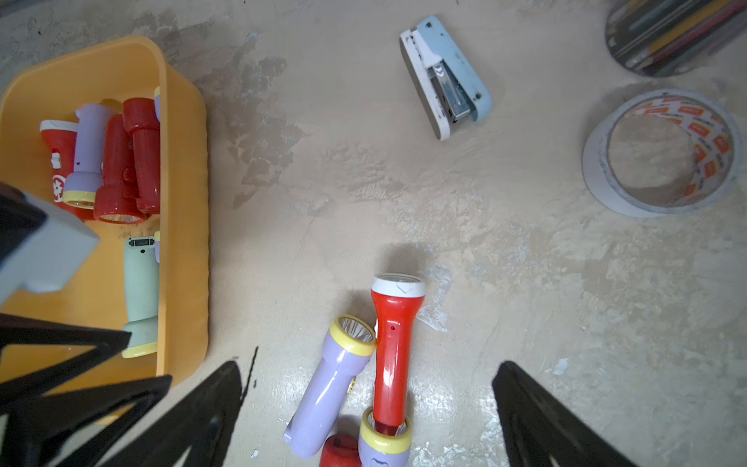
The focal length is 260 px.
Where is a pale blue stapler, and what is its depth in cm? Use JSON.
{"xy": [452, 91], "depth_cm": 24.2}
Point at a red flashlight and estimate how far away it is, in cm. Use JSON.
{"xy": [141, 120], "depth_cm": 29.6}
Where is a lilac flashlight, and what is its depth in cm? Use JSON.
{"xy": [348, 346], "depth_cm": 22.7}
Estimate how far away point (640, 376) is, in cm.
21.5
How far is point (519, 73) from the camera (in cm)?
25.1
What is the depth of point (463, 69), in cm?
23.4
